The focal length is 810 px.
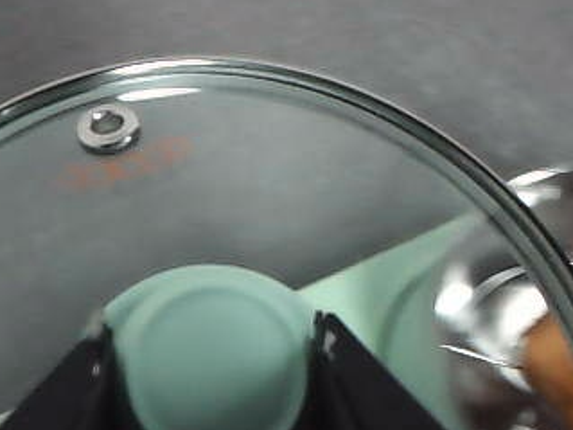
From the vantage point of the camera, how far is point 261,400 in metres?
0.110

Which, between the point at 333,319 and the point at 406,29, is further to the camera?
the point at 406,29

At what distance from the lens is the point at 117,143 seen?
6.67 inches

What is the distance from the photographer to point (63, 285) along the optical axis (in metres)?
0.177

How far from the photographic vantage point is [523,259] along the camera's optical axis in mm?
172

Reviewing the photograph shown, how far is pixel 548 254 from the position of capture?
0.171m

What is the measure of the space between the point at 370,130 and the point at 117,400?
0.294ft

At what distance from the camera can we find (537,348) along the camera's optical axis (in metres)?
0.359

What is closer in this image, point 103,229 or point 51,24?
point 103,229

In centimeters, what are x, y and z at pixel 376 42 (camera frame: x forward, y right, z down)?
(54.5, 6.0, -11.5)

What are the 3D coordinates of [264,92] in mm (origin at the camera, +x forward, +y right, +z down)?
(177, -5, -27)

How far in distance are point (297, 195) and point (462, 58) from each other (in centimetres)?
40.1

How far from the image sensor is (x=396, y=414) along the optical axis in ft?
0.308

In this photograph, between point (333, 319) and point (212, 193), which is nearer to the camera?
point (333, 319)

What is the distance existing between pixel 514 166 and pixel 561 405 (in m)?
0.201

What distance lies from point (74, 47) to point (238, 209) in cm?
37.0

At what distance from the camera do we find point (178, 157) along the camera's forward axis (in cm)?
17.6

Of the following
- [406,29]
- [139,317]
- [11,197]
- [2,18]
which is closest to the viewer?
[139,317]

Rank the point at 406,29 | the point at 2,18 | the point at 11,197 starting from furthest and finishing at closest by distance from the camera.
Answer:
the point at 406,29 > the point at 2,18 > the point at 11,197

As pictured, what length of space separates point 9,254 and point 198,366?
0.254 ft

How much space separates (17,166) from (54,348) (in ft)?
0.137

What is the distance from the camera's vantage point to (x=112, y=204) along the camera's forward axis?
17.5 cm

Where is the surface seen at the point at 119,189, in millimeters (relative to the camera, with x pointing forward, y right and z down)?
(175, -36, -5)
